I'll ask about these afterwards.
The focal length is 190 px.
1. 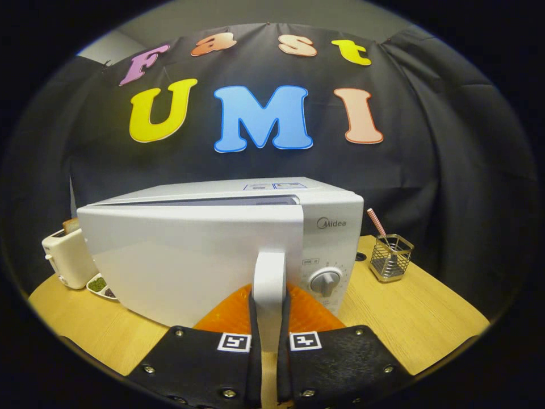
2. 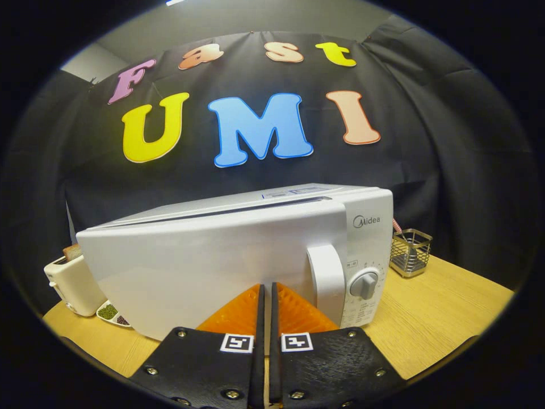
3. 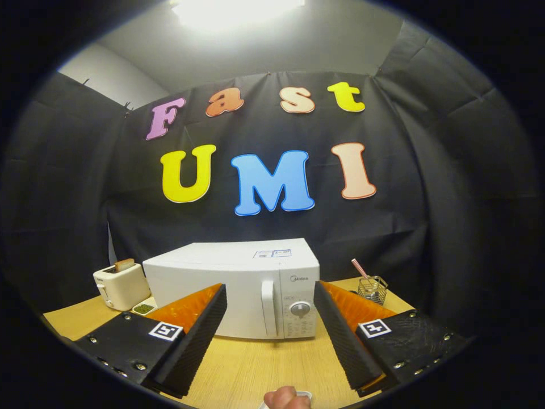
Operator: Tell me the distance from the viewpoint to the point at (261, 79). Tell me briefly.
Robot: Somewhere near 88.9 centimeters.
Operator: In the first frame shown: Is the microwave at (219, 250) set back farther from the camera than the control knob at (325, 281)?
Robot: nope
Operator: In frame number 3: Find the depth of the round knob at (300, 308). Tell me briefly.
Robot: Estimated at 29.7 centimeters.
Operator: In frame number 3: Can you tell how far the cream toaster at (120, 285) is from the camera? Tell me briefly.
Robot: 39.7 centimeters from the camera.
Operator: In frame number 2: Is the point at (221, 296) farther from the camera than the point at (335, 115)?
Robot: nope
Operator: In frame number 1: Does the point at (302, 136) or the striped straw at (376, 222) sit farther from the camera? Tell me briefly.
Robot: That's the point at (302, 136).
